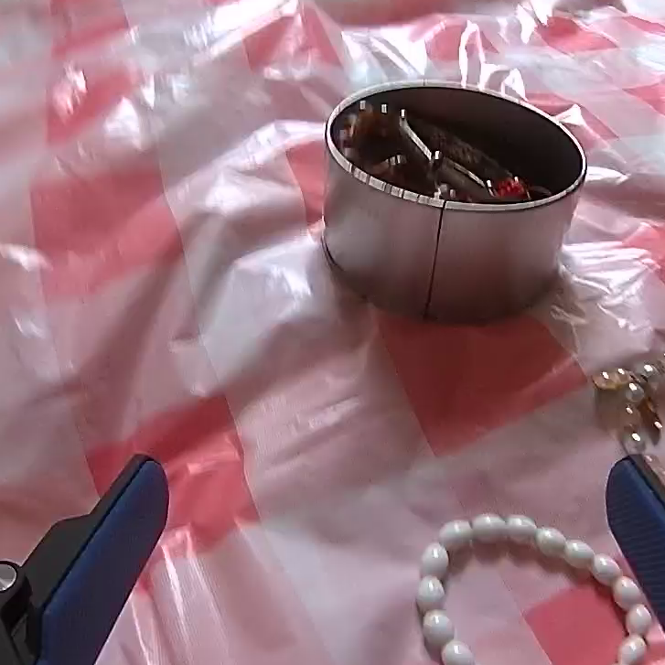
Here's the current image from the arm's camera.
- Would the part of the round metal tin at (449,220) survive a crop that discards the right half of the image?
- No.
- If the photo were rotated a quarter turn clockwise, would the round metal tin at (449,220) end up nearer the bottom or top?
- Bottom.
